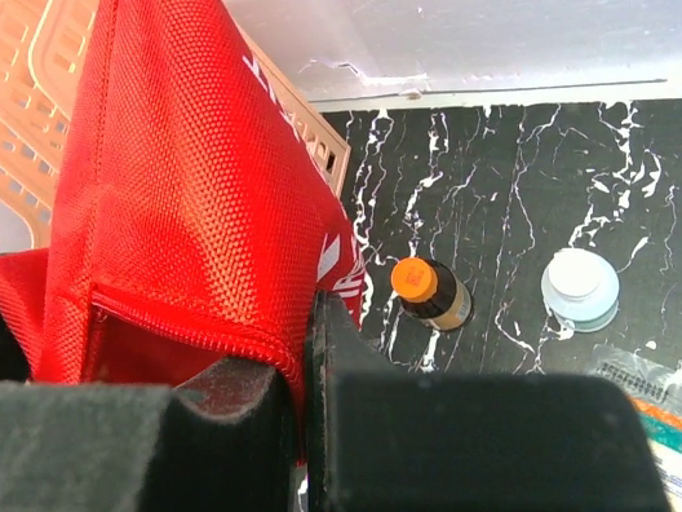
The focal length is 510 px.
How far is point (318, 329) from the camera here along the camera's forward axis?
0.111 m

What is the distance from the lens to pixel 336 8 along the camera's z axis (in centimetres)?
43.8

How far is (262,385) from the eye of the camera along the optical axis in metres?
0.078

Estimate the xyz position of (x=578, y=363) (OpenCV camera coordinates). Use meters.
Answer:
(0.174, 0.079, 0.375)

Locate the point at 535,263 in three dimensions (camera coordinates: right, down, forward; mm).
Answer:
(156, 6, 408)

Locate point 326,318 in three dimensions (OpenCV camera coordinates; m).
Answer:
(-0.003, 0.014, 0.115)

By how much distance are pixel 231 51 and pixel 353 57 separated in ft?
1.346

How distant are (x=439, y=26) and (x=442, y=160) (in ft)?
0.381

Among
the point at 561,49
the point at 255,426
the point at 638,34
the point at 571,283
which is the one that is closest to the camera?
the point at 255,426

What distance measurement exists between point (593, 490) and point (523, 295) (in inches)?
15.64

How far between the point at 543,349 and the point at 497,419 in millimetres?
388

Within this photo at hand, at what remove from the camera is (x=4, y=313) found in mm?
159

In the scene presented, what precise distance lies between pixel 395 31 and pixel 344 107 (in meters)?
0.110

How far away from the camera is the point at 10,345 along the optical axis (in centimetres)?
17.1

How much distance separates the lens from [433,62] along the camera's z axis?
1.555 feet

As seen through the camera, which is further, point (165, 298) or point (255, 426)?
point (165, 298)

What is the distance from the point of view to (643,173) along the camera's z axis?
1.280 feet

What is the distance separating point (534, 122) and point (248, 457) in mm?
448

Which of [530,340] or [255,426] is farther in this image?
[530,340]

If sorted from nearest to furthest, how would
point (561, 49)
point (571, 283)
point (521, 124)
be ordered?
1. point (571, 283)
2. point (561, 49)
3. point (521, 124)

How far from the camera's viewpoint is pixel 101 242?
0.118 m

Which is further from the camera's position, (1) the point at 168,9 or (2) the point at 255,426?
(1) the point at 168,9

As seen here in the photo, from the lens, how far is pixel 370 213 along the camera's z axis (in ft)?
1.601
